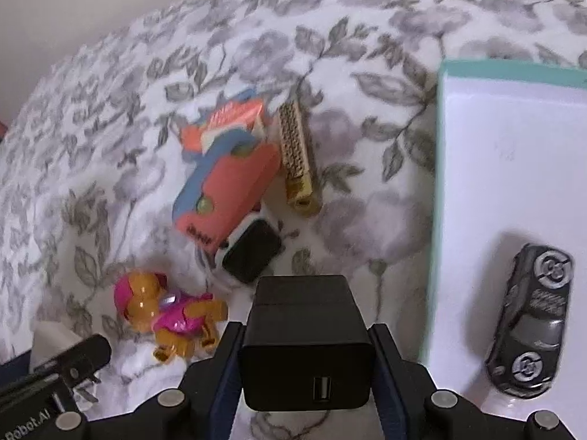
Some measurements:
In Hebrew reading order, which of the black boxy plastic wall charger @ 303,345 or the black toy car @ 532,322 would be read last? the black boxy plastic wall charger
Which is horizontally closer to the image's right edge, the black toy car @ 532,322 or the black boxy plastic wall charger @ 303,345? the black toy car
